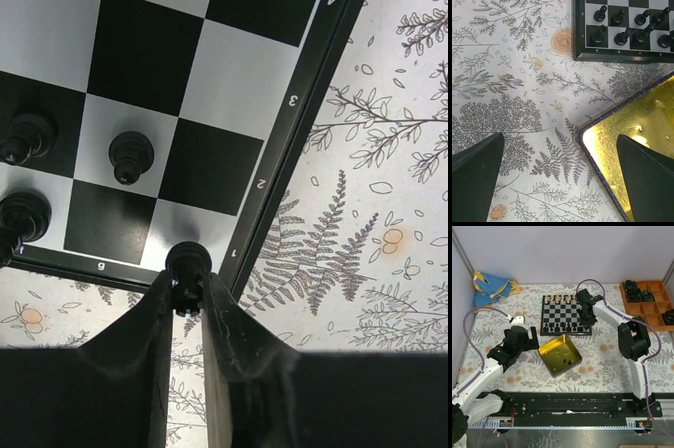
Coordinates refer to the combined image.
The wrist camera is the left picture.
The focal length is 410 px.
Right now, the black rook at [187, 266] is 0.2 inches from the gripper tips.
